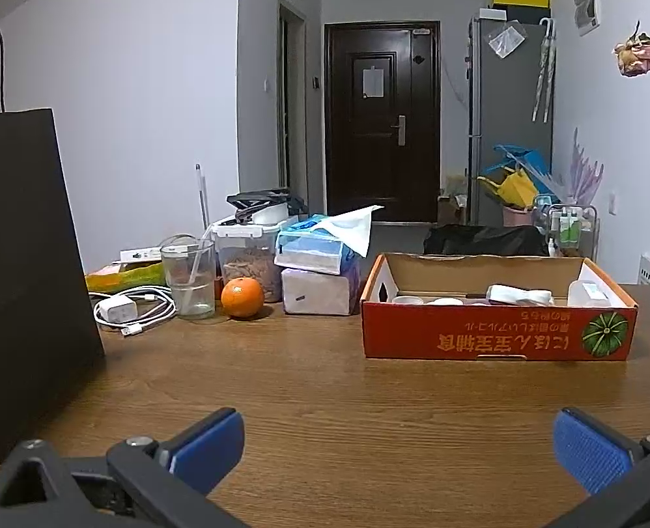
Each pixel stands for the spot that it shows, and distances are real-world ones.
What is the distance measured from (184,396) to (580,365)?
455 millimetres

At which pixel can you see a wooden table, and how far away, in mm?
[402, 411], 456 mm

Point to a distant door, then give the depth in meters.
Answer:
(381,131), 4.872 meters

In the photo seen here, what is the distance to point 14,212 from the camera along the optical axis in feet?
1.460

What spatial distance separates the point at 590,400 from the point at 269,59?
346.1 centimetres

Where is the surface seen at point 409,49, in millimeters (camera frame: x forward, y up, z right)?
(4583, 2194, 800)

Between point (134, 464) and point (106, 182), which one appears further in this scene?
point (106, 182)

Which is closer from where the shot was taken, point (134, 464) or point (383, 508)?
point (134, 464)

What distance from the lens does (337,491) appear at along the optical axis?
0.352m

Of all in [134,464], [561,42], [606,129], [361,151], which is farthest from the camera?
[361,151]

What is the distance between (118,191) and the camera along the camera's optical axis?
124.35 inches

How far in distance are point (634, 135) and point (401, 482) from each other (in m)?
1.849

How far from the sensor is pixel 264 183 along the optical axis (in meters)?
3.489

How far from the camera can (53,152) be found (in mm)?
521

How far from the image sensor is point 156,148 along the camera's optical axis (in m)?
3.026

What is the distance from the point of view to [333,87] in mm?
4858

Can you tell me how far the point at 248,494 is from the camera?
35.3 centimetres

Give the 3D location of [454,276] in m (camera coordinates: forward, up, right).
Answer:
(0.751, -0.019, 0.203)

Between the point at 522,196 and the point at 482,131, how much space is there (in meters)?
0.658
